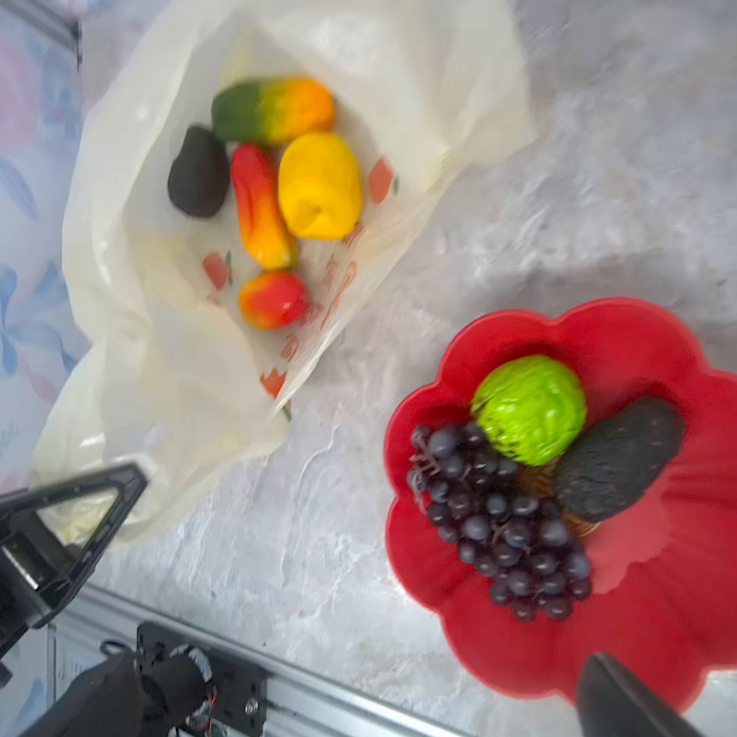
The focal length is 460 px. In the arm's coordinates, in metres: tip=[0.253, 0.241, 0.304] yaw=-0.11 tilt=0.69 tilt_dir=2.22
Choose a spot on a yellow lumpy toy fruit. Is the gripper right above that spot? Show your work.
Yellow lumpy toy fruit: at (321, 184)
Where the gripper would land: (536, 499)
Gap right in the picture ~ -0.159 m
Gap up in the picture ~ 0.228 m
Picture right, in the arm's axes = (cos(yaw), sin(yaw)) = (cos(-0.11), sin(-0.11)) = (0.994, -0.110)
Picture up, in the arm's axes = (-sin(yaw), cos(yaw)) = (0.110, 0.994)
Move = gap right * picture right + gap up * picture up = -0.159 * (0.994, -0.110) + 0.228 * (0.110, 0.994) = (-0.133, 0.244) m
Target = tip + move = (0.253, 0.241) + (-0.133, 0.244) = (0.120, 0.485) m
Length of the move = sqrt((-0.133)**2 + 0.244**2) = 0.278 m
Lined up (within 0.02 m)? 0.278 >= 0.02, so no
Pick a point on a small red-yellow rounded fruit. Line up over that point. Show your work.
Small red-yellow rounded fruit: at (273, 298)
Where the gripper would land: (536, 499)
Gap right in the picture ~ -0.225 m
Gap up in the picture ~ 0.154 m
Picture right, in the arm's axes = (cos(yaw), sin(yaw)) = (cos(-0.11), sin(-0.11)) = (0.994, -0.110)
Picture up, in the arm's axes = (-sin(yaw), cos(yaw)) = (0.110, 0.994)
Move = gap right * picture right + gap up * picture up = -0.225 * (0.994, -0.110) + 0.154 * (0.110, 0.994) = (-0.207, 0.178) m
Target = tip + move = (0.253, 0.241) + (-0.207, 0.178) = (0.046, 0.419) m
Length of the move = sqrt((-0.207)**2 + 0.178**2) = 0.273 m
Lined up already (within 0.02 m)? 0.273 >= 0.02, so no
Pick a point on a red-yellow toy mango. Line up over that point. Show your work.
Red-yellow toy mango: at (259, 208)
Where the gripper would land: (536, 499)
Gap right in the picture ~ -0.239 m
Gap up in the picture ~ 0.233 m
Picture right, in the arm's axes = (cos(yaw), sin(yaw)) = (cos(-0.11), sin(-0.11)) = (0.994, -0.110)
Picture up, in the arm's axes = (-sin(yaw), cos(yaw)) = (0.110, 0.994)
Move = gap right * picture right + gap up * picture up = -0.239 * (0.994, -0.110) + 0.233 * (0.110, 0.994) = (-0.212, 0.258) m
Target = tip + move = (0.253, 0.241) + (-0.212, 0.258) = (0.041, 0.499) m
Length of the move = sqrt((-0.212)**2 + 0.258**2) = 0.334 m
Lined up already (within 0.02 m)? 0.334 >= 0.02, so no
